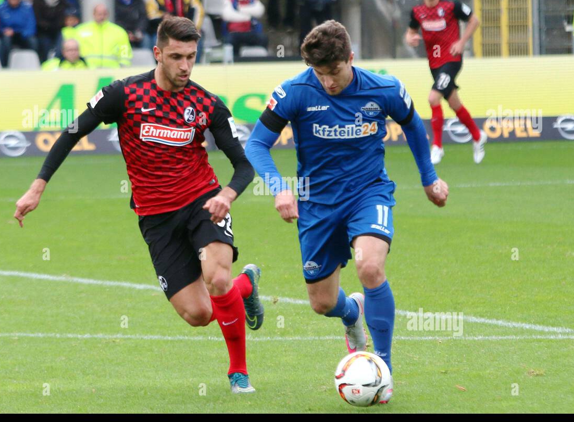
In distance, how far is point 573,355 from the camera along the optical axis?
6.39 metres

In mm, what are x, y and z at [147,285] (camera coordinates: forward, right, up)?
(8924, -1098, -589)

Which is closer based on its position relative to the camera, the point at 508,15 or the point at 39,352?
the point at 39,352

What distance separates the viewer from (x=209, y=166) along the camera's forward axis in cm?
647

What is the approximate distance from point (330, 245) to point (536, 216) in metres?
5.78

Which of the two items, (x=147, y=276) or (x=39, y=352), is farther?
(x=147, y=276)

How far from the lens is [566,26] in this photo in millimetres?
21168

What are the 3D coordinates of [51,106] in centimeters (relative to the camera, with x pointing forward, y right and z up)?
(1694, -351, 155)

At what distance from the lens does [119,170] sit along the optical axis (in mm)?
15692

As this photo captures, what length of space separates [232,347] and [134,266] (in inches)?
155

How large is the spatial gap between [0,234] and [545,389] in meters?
7.16

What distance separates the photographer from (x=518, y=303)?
7860 mm

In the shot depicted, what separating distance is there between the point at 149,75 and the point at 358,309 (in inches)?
71.0

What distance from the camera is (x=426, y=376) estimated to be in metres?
6.05

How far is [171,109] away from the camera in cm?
613

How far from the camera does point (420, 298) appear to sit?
8.16 meters

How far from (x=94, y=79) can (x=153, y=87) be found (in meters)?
11.2

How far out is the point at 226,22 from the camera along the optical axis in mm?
20824

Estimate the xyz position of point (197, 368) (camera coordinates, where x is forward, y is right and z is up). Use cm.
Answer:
(645, -51, -89)

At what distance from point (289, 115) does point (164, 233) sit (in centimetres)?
96

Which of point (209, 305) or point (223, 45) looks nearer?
point (209, 305)
